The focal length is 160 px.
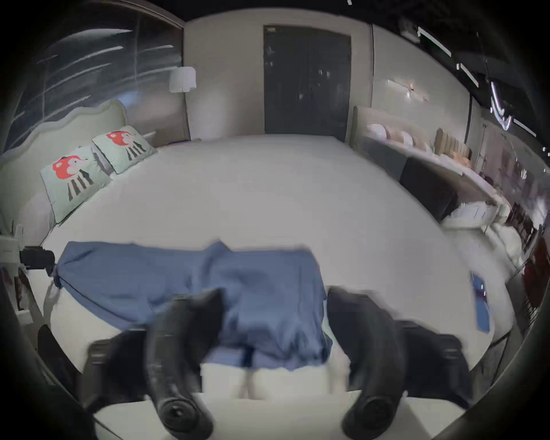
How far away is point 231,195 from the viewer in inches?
15.86

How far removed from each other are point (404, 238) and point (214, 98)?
3000 mm

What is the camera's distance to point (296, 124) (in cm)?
242.8

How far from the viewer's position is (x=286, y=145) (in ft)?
2.823

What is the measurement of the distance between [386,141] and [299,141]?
160.5 centimetres

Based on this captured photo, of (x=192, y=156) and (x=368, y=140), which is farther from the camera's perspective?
(x=368, y=140)

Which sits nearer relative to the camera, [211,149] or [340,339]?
[340,339]

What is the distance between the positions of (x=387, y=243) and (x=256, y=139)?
3.293 feet

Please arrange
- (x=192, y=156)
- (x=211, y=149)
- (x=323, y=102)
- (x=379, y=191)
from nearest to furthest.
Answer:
(x=379, y=191), (x=192, y=156), (x=211, y=149), (x=323, y=102)

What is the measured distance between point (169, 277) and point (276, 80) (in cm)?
289.5

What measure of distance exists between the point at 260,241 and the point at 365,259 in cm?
18.5

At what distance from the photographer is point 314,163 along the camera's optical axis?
606mm

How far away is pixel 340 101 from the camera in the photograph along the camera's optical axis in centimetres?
212.9

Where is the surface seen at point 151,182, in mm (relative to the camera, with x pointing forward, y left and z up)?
(500, 471, 145)

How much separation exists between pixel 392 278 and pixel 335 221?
16.3cm

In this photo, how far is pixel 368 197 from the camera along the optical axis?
0.409 meters

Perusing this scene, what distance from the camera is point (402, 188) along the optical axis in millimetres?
473

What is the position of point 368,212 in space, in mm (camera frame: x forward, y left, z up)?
(352, -227, 19)

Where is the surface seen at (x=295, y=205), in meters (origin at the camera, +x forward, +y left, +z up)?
(0.368, -0.047, 0.033)

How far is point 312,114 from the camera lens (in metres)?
2.310

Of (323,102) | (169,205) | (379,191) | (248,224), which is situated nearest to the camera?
(248,224)

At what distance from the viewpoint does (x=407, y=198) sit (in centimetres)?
42.3
